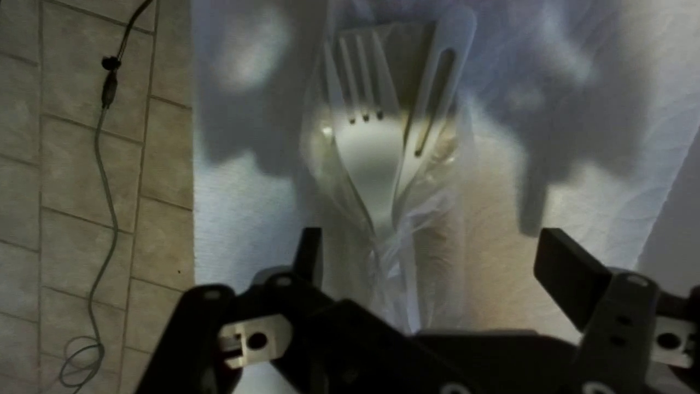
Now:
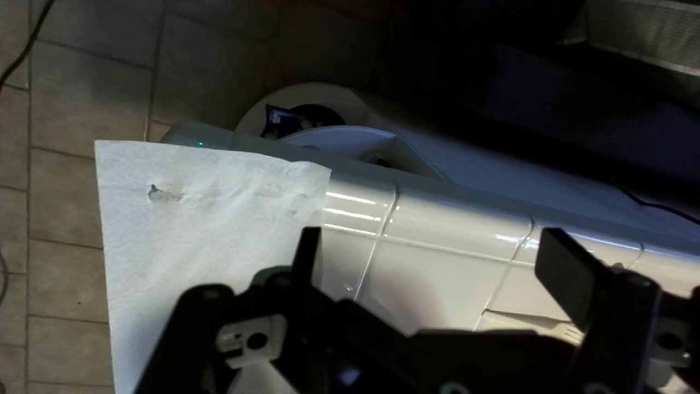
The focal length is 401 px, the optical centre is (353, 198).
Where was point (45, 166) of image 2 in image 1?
[161, 118]
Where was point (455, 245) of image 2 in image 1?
out of view
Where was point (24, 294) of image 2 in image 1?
[129, 254]
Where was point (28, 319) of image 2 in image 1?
[130, 282]
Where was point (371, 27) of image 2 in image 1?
out of view
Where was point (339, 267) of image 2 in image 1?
out of view
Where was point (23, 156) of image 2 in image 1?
[142, 106]
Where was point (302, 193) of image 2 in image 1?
out of view
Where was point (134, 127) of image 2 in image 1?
hidden
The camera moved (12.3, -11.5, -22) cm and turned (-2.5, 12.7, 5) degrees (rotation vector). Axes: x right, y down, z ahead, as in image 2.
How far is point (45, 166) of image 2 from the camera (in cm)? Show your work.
In image 1: (161, 118)
Lens distortion: small
With the camera's turn undone = (161, 118) rotated by (2.5, -12.7, -5) degrees = (25, 110)
Shift in y = 110 - 166 = -56 px
Pixels from centre = 110 - 198 = -88 px
Depth = (focal length × move down - pixels from centre × move ahead) / shift = (401 × (-11.5) - (-88) × (-22)) / (-56) = (-4611.5 - 1936) / (-56) = -6547.5 / (-56) = 116.9 cm
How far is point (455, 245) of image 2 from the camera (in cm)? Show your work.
In image 1: out of view, so can't triangulate
Depth by eye ≈ 40.4 cm
